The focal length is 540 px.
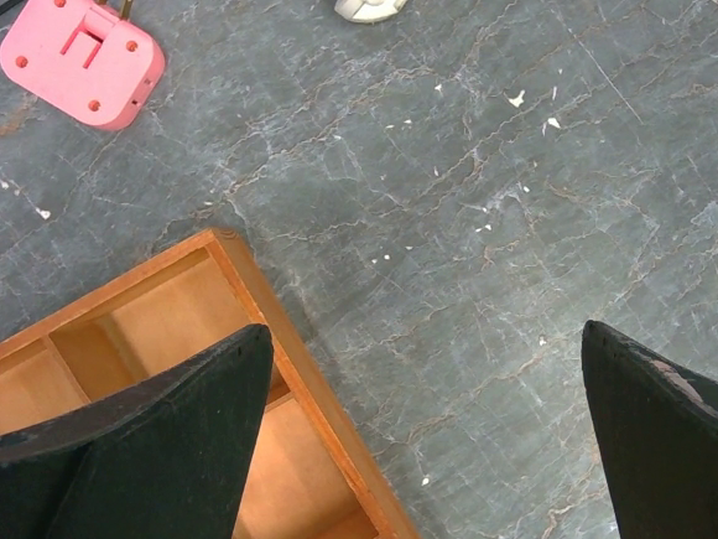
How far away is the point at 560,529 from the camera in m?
0.308

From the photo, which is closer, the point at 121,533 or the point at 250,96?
the point at 121,533

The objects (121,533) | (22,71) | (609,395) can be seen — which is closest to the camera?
(121,533)

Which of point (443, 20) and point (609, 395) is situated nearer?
point (609, 395)

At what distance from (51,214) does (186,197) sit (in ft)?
0.232

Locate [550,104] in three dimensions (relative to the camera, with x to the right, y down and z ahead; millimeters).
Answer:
(111, -96, 299)

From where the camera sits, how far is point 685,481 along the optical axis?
8.3 cm

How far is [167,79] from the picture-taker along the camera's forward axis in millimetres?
305

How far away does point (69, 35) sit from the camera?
11.38 inches

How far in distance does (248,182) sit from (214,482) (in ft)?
0.705

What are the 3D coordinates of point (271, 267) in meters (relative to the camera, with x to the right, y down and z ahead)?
(-0.047, -0.001, 0.307)

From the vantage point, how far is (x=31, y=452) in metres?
0.071

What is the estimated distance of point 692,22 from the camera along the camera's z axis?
0.964 feet

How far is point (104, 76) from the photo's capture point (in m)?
0.290

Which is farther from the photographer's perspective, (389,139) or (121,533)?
(389,139)

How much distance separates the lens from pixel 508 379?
1.003ft

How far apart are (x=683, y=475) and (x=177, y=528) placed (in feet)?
0.287

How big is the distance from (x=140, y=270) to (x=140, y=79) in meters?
0.103

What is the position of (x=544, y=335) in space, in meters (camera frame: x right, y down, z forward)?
(0.109, 0.039, 0.304)

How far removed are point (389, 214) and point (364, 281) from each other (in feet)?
0.132

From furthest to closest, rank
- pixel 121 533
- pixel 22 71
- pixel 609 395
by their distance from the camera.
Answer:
pixel 22 71 → pixel 609 395 → pixel 121 533

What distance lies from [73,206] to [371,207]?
160mm

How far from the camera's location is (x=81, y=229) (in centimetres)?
30.9
